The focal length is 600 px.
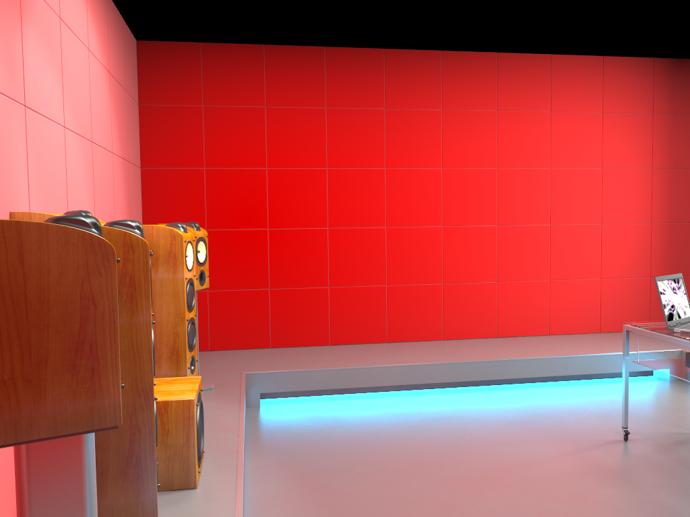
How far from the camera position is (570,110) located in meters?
5.31

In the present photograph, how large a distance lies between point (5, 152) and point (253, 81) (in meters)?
3.00

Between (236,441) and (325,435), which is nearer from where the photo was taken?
(236,441)

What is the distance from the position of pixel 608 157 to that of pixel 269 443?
3.95 meters

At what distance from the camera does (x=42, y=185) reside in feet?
8.11

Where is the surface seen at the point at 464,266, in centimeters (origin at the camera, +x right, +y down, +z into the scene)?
(105, 7, 524)

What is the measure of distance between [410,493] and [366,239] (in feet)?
8.49

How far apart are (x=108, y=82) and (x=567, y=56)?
12.6 ft

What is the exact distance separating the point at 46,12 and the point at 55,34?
13 cm

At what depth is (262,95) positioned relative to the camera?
488cm

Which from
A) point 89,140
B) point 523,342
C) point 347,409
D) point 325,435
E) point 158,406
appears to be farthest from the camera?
point 523,342

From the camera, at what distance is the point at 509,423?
3804 millimetres

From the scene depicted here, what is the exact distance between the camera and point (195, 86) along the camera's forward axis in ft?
15.7

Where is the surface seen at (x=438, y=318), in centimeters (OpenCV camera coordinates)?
(82, 52, 522)

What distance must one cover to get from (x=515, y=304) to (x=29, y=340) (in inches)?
187

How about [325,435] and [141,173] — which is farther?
[141,173]

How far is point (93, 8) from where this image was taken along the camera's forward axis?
3.37 m

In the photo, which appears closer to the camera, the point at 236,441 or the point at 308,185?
the point at 236,441

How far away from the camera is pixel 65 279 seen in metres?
1.11

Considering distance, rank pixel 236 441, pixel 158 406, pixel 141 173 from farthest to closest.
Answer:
pixel 141 173 → pixel 236 441 → pixel 158 406

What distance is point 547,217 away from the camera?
17.5ft

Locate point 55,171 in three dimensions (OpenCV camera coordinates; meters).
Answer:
(-1.28, -0.39, 2.64)

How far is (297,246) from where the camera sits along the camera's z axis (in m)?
4.99
